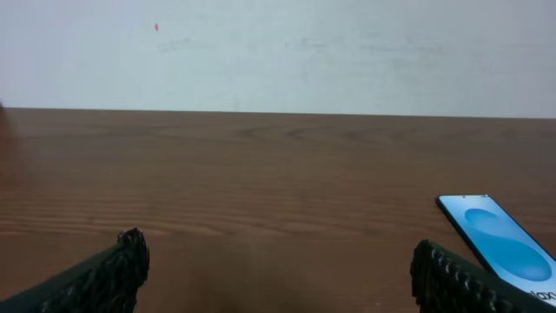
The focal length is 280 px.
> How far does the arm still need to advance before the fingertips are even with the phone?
14.9 cm
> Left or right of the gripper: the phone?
right
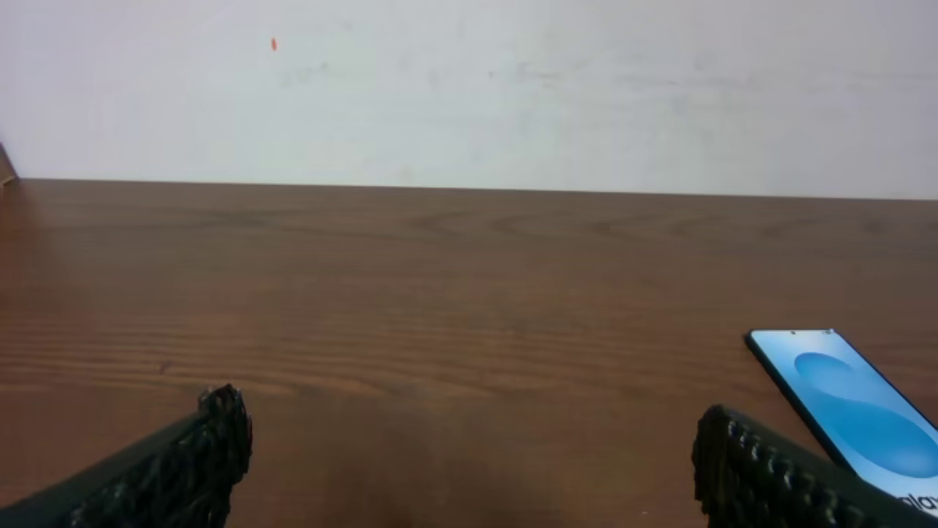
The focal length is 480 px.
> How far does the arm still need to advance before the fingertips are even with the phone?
14.3 cm
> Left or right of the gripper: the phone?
right
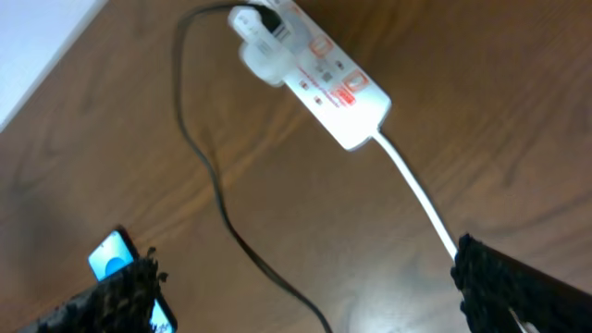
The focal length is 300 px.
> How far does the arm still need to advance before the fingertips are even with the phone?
23.9 cm
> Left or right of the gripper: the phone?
left
